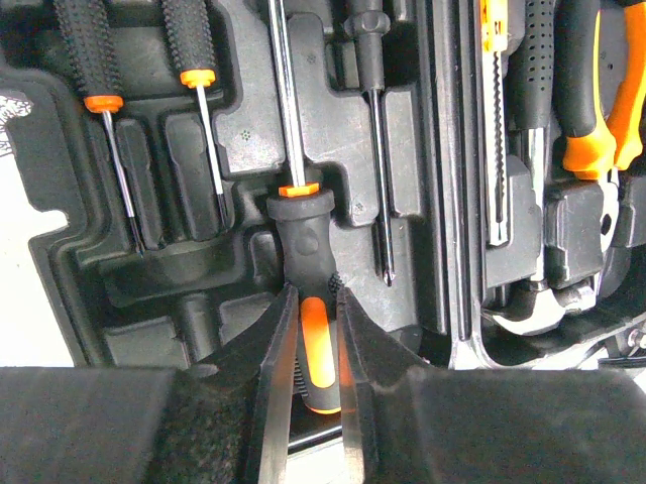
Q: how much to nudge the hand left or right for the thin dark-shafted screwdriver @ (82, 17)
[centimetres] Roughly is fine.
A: 7cm left
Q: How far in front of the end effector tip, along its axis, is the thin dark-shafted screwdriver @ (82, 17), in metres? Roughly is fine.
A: 0.04m
